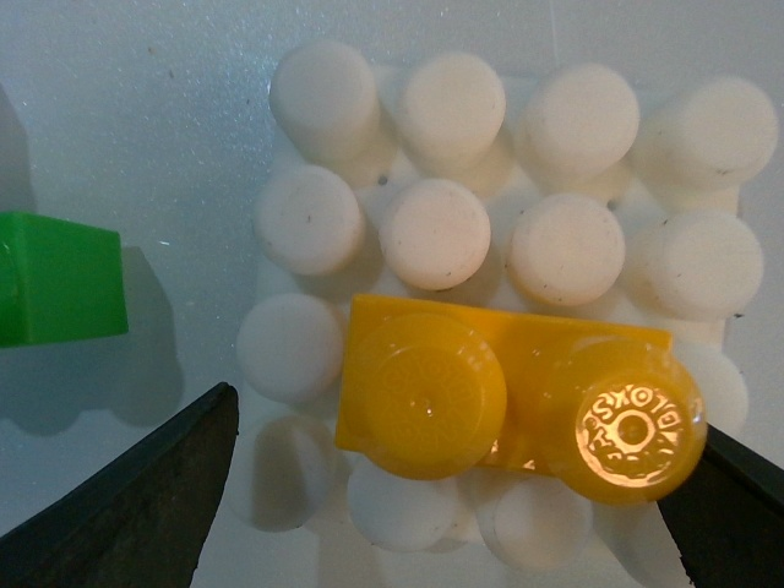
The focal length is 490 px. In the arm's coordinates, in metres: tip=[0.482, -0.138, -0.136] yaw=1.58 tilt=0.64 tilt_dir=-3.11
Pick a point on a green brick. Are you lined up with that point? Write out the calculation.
Green brick: at (56, 277)
Where the gripper would land, going straight down: (433, 403)
Error right in the image ≈ -0.092 m
Error up in the image ≈ 0.026 m
Image right, in the arm's axes = (cos(yaw), sin(yaw)) = (cos(1.58), sin(1.58)) = (-0.009, 1.000)
Image up, in the arm's axes = (-sin(yaw), cos(yaw)) = (-1.000, -0.009)
Move = error right · image right + error up · image up = -0.092 · (-0.009, 1.000) + 0.026 · (-1.000, -0.009) = (-0.025, -0.092) m
Goal = tip + move = (0.482, -0.138) + (-0.025, -0.092) = (0.457, -0.230) m
Length of the move = √((-0.025)² + (-0.092)²) = 0.095 m
Lined up (within 0.02 m)? 0.095 ≥ 0.02, so no
